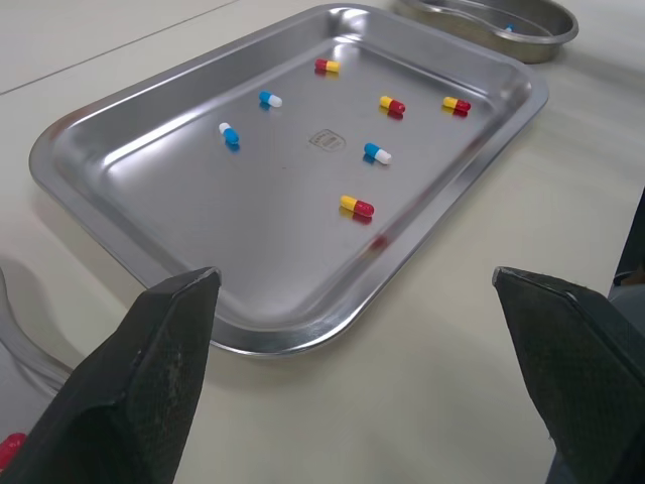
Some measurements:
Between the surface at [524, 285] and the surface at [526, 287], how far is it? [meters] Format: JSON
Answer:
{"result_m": 0.001}
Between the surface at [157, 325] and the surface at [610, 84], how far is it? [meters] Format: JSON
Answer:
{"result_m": 0.420}
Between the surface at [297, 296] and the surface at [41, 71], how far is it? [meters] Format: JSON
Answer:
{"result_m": 0.289}
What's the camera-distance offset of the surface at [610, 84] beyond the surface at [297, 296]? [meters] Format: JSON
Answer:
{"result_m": 0.151}
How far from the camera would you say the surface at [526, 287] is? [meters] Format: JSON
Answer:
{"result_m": 0.088}
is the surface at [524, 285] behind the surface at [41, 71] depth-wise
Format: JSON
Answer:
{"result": false}
